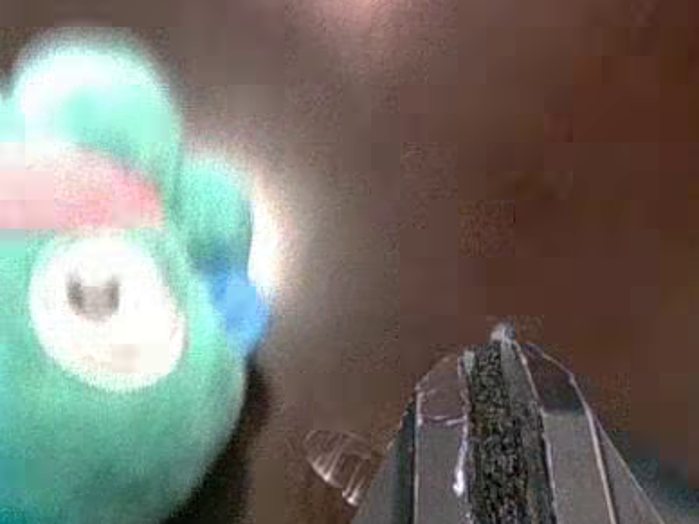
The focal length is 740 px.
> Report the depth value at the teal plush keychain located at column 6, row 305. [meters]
0.106 m
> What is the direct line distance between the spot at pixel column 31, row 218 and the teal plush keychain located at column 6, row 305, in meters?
0.015 m
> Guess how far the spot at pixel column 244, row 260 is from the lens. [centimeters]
16.0 cm
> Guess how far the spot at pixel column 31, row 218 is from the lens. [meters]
0.115 m
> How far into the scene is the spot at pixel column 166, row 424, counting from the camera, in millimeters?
116 mm
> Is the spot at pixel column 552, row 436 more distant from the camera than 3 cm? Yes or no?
Yes
